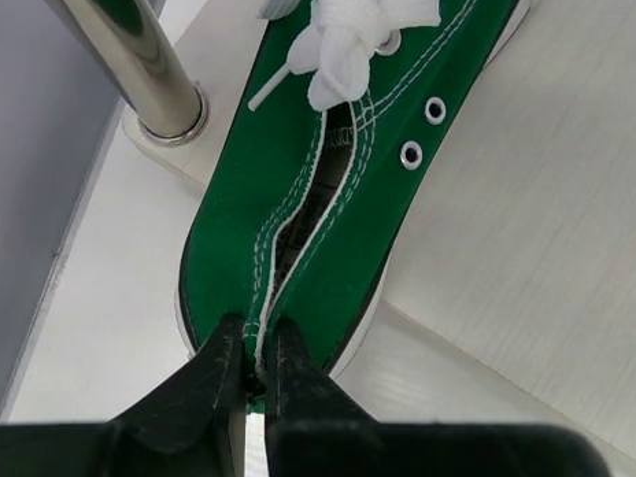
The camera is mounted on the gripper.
Question: the depth at point <463, 328>, in cm?
Answer: 19.7 centimeters

Question: Not the pixel distance, the real one: how far is point <583, 163> from point <52, 398>, in cm?
Answer: 26.3 centimeters

Question: the depth at point <55, 341>, in cm?
Answer: 26.7 centimeters

Question: Depth to point <547, 387>, please. Measure in cm.
Answer: 19.0 centimeters

Question: How far are point <96, 362> and point <602, 392> from each other, in cm?
Answer: 22.4 centimeters

Question: Who's closer to the camera, point <52, 398> or point <583, 163>?
Answer: Point <583, 163>

